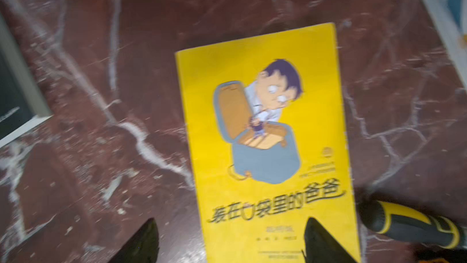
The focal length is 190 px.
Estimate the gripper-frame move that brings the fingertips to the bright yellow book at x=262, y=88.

Right 2.9 cm, up 3.0 cm, forward 11.0 cm

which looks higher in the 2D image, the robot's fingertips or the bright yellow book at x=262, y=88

The bright yellow book at x=262, y=88

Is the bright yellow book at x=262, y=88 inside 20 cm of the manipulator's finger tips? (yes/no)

Yes

